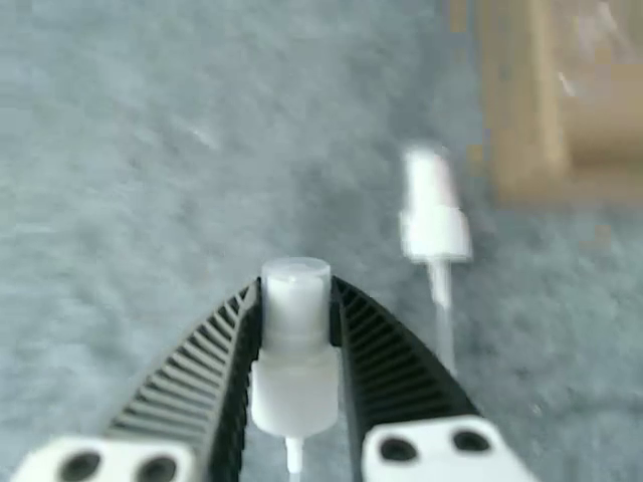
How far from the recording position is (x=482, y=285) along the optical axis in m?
0.172

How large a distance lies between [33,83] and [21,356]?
0.117 m

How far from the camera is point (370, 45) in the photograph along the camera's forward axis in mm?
186

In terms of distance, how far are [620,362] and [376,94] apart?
0.447 feet

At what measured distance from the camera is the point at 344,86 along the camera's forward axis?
0.185m

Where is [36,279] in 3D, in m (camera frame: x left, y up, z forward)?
(0.117, -0.014, 0.187)

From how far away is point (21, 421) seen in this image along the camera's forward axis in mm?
183

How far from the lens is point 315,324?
125 mm

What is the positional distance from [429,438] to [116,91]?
7.31 inches

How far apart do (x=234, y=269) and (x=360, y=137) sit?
74mm

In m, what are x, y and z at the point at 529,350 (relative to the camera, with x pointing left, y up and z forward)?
(-0.078, -0.039, 0.169)

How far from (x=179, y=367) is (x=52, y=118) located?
0.498 ft

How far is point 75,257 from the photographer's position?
187 mm

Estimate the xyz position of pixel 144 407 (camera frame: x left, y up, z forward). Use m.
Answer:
(0.034, -0.031, 0.086)

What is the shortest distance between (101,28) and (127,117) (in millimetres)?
44

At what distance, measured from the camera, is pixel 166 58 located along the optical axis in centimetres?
19.3

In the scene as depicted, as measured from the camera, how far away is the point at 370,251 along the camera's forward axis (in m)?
0.177

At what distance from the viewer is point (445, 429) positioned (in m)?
0.077
